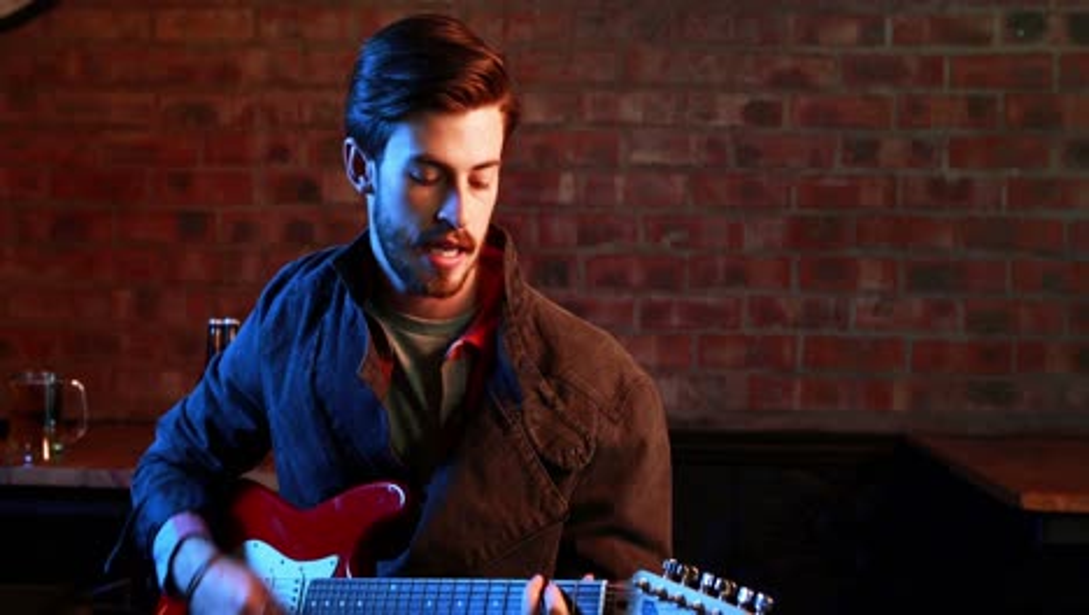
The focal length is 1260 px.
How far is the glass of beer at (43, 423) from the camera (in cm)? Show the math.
Opposite edges: (48, 371), (48, 462)
Real span ≈ 19.8 cm
Span in pixels = 462 - 371 = 91 px
Distance from the camera = focal length * real span / span in pixels = 1260 * 19.8 / 91 = 274.2 cm
